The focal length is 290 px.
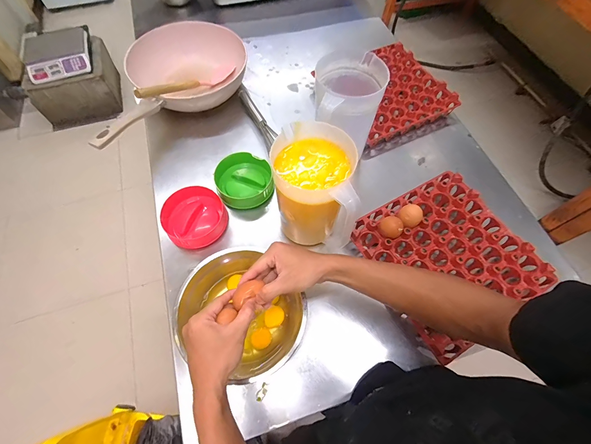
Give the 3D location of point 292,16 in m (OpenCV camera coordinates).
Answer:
(-0.011, -0.755, 1.068)

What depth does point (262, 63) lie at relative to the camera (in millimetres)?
877

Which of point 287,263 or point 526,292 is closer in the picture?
point 287,263

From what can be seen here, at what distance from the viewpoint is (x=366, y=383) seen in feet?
1.576

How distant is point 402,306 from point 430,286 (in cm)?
4.8

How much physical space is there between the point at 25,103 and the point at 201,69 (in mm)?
1877

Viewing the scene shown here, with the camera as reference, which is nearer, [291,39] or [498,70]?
[291,39]

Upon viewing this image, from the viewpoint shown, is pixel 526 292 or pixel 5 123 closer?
pixel 526 292

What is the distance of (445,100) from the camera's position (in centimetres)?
74.3

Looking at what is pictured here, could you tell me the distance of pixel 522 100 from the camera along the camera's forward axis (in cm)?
201.6

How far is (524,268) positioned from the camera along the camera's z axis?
1.860 feet

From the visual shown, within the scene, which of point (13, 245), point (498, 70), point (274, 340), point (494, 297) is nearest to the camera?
point (494, 297)

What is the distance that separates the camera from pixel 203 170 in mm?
696

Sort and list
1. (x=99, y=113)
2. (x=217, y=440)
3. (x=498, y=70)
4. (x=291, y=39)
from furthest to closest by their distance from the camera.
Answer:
(x=498, y=70)
(x=99, y=113)
(x=291, y=39)
(x=217, y=440)

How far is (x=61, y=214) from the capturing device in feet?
5.182

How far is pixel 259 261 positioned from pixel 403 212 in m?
0.304

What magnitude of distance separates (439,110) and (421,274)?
0.541m

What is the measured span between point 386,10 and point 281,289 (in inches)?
106.20

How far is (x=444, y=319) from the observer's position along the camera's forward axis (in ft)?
1.242

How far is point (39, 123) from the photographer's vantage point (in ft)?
5.962

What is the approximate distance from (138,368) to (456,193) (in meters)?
1.335

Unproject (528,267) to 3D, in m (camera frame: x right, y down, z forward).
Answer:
(0.451, 0.088, 0.561)

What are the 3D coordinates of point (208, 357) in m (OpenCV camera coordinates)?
(-0.102, 0.157, 0.338)
